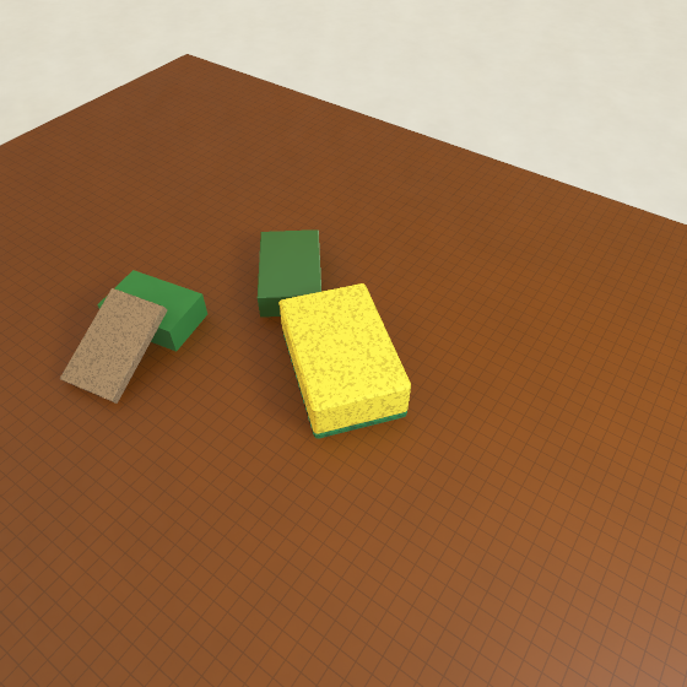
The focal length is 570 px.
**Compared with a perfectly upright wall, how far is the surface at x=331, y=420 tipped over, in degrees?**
0

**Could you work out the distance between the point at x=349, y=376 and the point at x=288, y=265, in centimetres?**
14.6

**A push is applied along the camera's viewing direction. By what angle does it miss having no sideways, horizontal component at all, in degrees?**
41

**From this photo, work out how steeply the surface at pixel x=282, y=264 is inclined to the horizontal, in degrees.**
0

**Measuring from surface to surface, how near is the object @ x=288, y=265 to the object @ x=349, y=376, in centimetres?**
0.8

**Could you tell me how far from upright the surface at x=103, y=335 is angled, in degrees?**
68

